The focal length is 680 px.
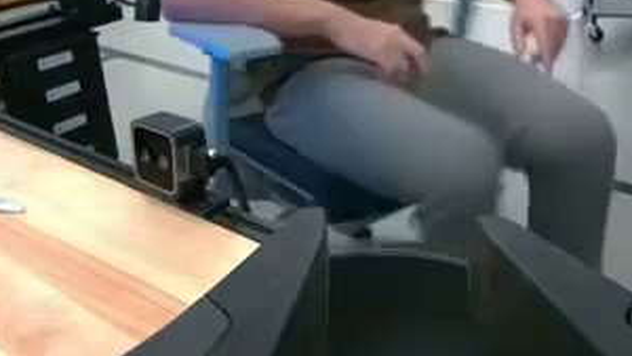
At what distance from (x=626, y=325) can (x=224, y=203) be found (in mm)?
401

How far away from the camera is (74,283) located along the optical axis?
0.40 m

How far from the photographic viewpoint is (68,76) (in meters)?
0.82

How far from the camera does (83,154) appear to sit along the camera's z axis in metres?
0.55

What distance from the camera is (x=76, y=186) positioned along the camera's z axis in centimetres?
50.2

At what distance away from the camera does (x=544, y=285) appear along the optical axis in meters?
0.08

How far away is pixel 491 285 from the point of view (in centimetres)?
9.2

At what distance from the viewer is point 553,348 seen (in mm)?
74

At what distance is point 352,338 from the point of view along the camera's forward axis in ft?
1.13

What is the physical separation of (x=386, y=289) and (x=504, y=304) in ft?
0.85

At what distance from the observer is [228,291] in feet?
0.26

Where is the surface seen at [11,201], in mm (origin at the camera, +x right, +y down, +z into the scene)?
(-214, 16, 488)

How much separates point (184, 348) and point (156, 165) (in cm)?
40.9

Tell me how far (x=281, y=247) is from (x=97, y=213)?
0.40 m

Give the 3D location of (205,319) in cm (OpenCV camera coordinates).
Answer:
(-1.1, 1.4, 7.1)

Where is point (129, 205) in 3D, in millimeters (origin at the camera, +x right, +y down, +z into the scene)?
(-128, 18, 476)

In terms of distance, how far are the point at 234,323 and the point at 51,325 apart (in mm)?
336

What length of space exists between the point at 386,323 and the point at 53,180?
289 millimetres
